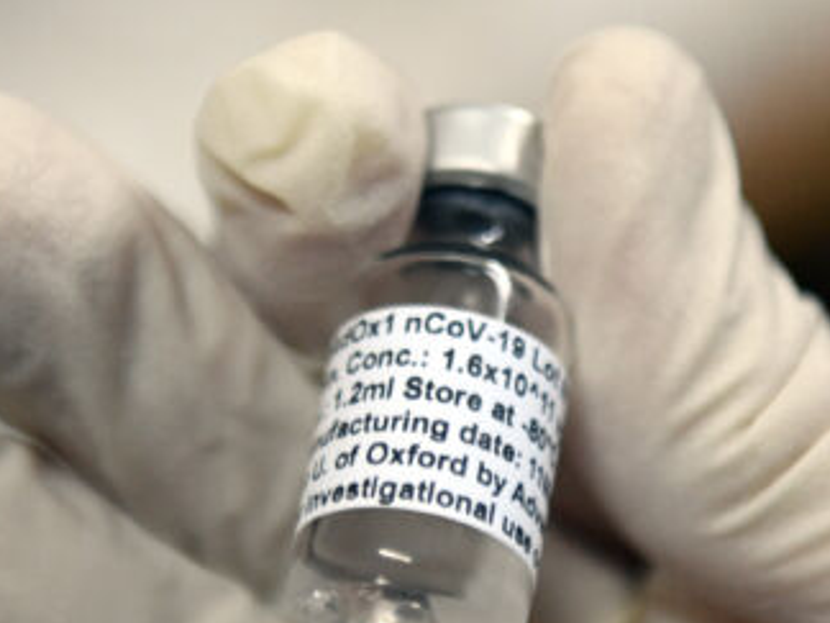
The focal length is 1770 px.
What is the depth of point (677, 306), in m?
0.119
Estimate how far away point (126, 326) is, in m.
0.118
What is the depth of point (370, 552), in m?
0.117
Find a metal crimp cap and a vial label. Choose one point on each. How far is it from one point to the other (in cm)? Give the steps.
Metal crimp cap: at (485, 149), depth ≈ 11.8 cm
Vial label: at (439, 421), depth ≈ 10.7 cm
Gap in the image plane ≈ 1.8 cm
Depth gap = 11.8 − 10.7 = 1.1 cm
Total distance = √(gap in the image plane² + depth gap²) = √(1.8² + 1.1²) = 2.1 cm
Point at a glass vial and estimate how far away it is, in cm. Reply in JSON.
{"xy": [439, 419], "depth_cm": 10.8}
